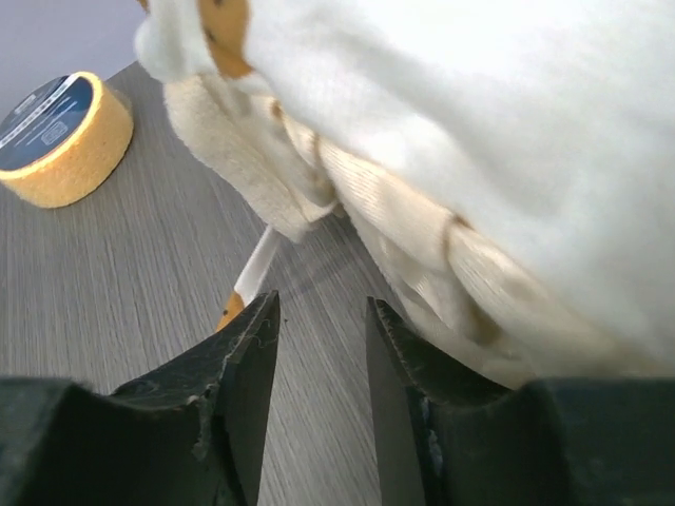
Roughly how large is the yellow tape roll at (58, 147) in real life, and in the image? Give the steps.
Physical size ≈ 10.4 cm
Opposite edges: (18, 195), (106, 85)
Size in pixels = √((106 - 18)² + (195 - 85)²) = 141 px
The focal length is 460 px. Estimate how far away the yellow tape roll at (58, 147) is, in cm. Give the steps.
Depth = focal length · physical size / size in pixels = 460 · 10.4 / 141 = 33.9 cm
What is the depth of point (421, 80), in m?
0.068
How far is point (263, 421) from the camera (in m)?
0.121
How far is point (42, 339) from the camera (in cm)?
28.7
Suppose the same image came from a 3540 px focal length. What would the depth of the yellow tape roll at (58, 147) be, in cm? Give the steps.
Depth = focal length · physical size / size in pixels = 3540 · 10.4 / 141 = 261.1 cm
